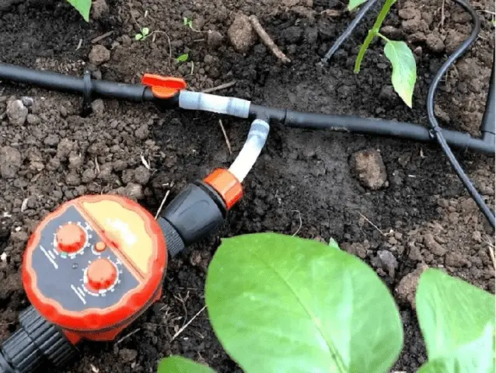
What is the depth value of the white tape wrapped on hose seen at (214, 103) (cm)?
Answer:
72.0
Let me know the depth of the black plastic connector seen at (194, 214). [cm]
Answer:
65.6
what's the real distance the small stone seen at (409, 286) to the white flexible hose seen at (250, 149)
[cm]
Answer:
16.0
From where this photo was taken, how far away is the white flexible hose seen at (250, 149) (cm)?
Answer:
69.1
